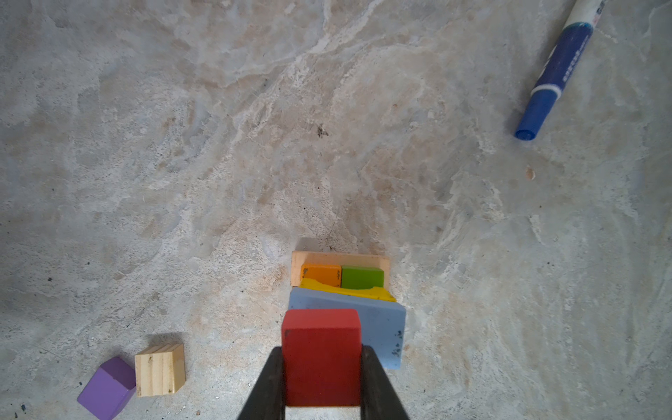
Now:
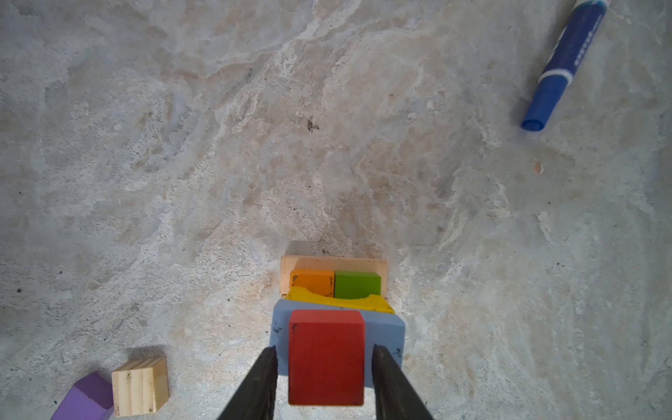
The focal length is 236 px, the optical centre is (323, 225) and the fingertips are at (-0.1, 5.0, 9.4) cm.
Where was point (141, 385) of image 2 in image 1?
[162, 368]
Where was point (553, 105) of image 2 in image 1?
[544, 117]
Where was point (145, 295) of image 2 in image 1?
[165, 286]
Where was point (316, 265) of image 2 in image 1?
[325, 259]
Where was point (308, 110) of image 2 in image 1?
[318, 117]
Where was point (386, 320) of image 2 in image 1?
[388, 306]
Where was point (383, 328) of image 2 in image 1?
[386, 312]
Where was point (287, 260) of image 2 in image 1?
[297, 255]
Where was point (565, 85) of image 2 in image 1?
[554, 99]
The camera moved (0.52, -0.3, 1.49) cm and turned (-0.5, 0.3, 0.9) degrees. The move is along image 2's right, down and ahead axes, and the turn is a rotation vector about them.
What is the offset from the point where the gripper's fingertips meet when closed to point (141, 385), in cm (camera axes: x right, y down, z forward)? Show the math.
Same point in image 1: (162, 368)
Lens distortion: small
With the camera's turn undone = (162, 368) rotated by (0.5, -0.3, -0.9) degrees = (163, 368)
Disparity in x = 163 - 141 = 22 px
Pixels from centre = 163 - 323 = -160 px
Depth = (focal length × move right - pixels from centre × move ahead) / disparity = (236 × 0.52 - (-160) × 1.49) / 22 = (122.72 - (-238.4)) / 22 = 361.12 / 22 = 16.4 cm
Right of the camera ≈ -12.6 cm
Down from the camera ≈ 10.4 cm
Offset = (right, down, depth) - fingertips = (-12.6, 10.4, 16.4) - (-0.1, 5.0, 9.4) = (-12.5, 5.4, 7.0) cm
Would closing now pinch that exact spot? no
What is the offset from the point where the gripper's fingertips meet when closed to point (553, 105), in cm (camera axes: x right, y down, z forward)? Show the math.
Same point in image 1: (544, 117)
Lens distortion: small
With the camera's turn undone = (544, 117) rotated by (0.5, -0.3, -0.9) degrees = (541, 112)
Disparity in x = 541 - 553 = -12 px
Pixels from centre = 541 - 323 = 218 px
Depth = (focal length × move right - pixels from centre × move ahead) / disparity = (236 × 0.52 - 218 × 1.49) / (-12) = (122.72 - 324.82) / (-12) = -202.1 / (-12) = 16.8 cm
Right of the camera ≈ 16.4 cm
Down from the camera ≈ -8.0 cm
Offset = (right, down, depth) - fingertips = (16.4, -8.0, 16.8) - (-0.1, 5.0, 9.4) = (16.5, -13.0, 7.4) cm
Would closing now pinch that exact spot? no
